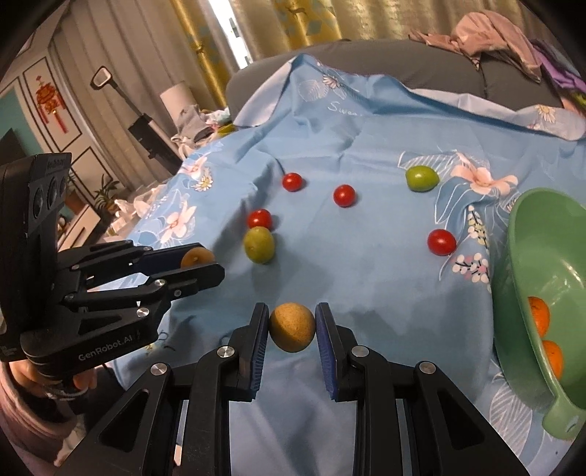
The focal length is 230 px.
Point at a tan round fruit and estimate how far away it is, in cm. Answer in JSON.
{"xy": [292, 323], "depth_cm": 10.9}
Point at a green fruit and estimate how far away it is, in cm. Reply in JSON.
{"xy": [259, 242], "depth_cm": 23.9}
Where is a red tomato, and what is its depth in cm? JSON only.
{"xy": [442, 243], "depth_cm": 18.1}
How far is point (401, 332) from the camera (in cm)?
16.0
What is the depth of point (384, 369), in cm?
6.6
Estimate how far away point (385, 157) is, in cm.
27.6
